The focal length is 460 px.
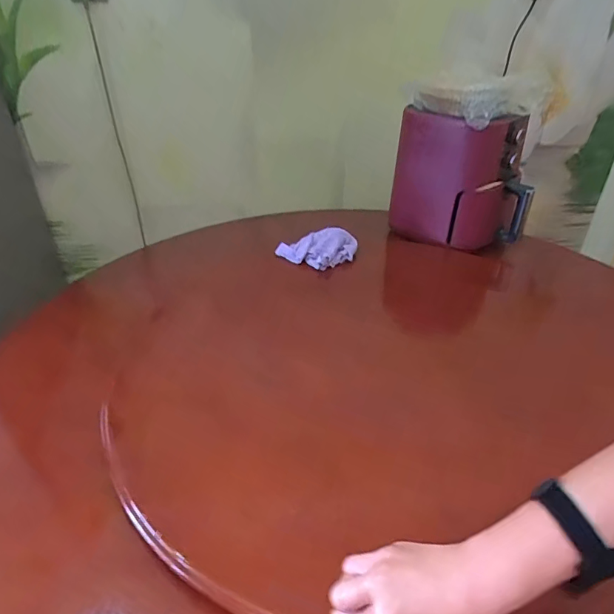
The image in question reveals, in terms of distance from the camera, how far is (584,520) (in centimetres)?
34.9

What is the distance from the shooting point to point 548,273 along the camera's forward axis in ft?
3.362

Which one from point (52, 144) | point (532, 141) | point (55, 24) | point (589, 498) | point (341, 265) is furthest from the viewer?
point (532, 141)

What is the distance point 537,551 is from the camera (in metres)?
0.343

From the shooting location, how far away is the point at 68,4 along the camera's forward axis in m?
1.110

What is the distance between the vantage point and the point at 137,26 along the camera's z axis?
119.1 cm

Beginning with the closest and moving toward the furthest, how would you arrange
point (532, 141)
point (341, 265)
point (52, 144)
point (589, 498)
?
1. point (589, 498)
2. point (341, 265)
3. point (52, 144)
4. point (532, 141)

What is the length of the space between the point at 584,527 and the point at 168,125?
1.510 meters

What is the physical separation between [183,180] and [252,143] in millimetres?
350

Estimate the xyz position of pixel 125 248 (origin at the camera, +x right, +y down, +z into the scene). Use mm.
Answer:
(-597, -191, 1527)

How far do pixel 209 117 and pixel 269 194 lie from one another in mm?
330

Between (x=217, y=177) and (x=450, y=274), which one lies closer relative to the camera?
(x=450, y=274)

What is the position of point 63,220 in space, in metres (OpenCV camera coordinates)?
(-0.753, -0.269, 1.440)

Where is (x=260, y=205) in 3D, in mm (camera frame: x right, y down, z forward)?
(-172, -373, 1703)

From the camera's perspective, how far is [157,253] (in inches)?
49.52

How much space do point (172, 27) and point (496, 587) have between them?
1395mm

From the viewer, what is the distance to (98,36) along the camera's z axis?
1.189 m

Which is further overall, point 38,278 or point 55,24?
point 38,278

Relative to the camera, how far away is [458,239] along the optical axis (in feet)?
3.776

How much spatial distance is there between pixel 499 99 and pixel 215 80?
2.646 ft

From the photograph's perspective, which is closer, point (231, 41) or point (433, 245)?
point (433, 245)

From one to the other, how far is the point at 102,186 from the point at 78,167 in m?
0.078

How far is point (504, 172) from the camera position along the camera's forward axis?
1.091 meters
